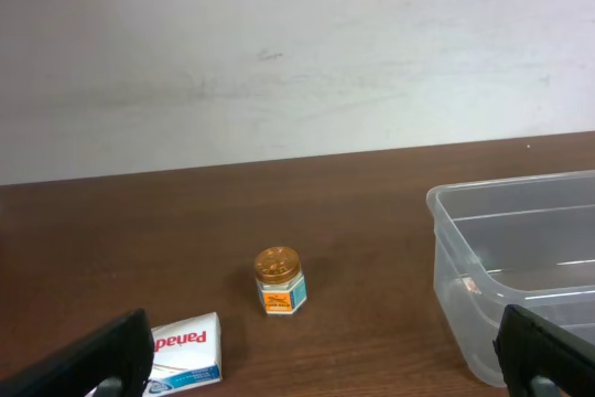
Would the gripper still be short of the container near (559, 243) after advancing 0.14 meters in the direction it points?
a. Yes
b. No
a. Yes
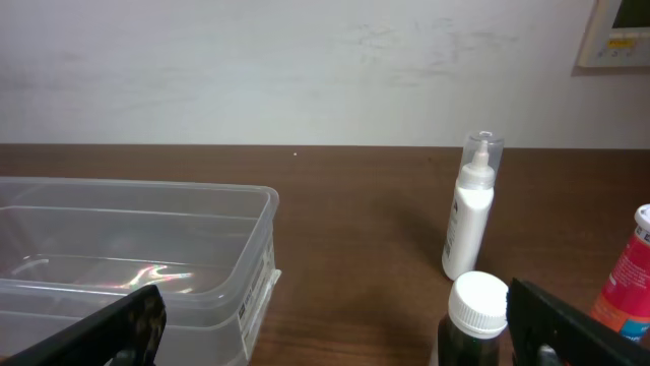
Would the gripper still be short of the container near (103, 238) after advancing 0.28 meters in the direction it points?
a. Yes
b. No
b. No
